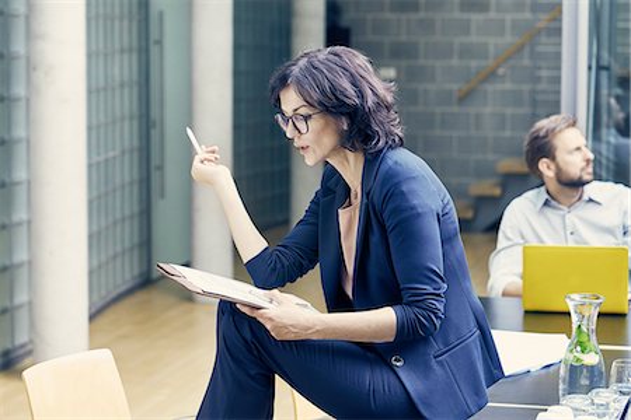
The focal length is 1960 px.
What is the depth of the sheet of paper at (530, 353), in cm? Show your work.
Endpoints: (492, 337), (569, 342)
Real span ≈ 19.6 cm
Apparent span = √((569 − 492)² + (342 − 337)²) = 77 px
Distance from the camera = focal length × real span ÷ apparent span = 1960 × 19.6 ÷ 77 = 498.9 cm
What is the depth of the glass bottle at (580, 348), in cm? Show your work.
Endpoints: (582, 293), (582, 394)
Real span ≈ 22.0 cm
Apparent span = 394 − 293 = 101 px
Distance from the camera = focal length × real span ÷ apparent span = 1960 × 22.0 ÷ 101 = 426.9 cm
